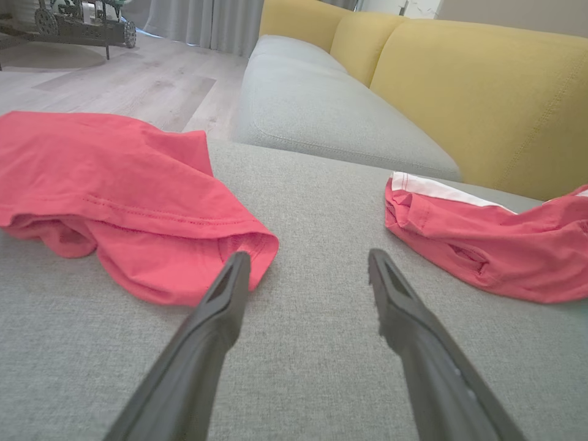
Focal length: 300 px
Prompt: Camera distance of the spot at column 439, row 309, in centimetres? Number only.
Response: 24.6

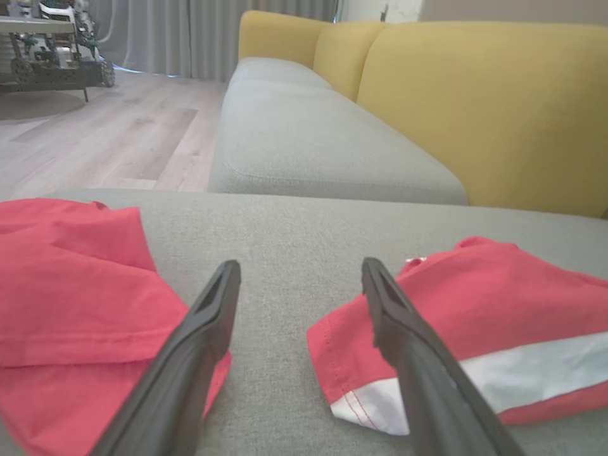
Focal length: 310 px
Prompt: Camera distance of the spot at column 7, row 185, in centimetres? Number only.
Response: 96.4

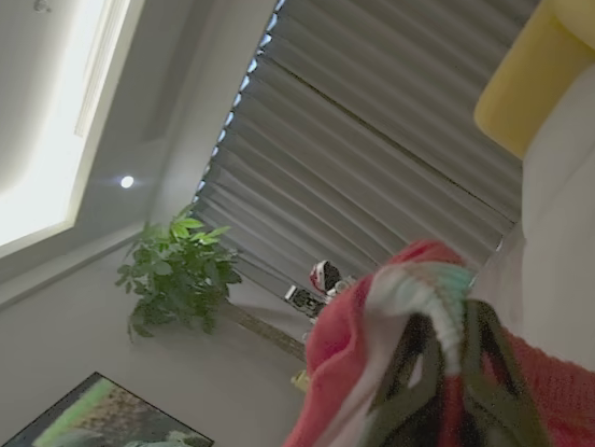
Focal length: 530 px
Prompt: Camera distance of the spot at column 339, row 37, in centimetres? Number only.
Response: 307.9

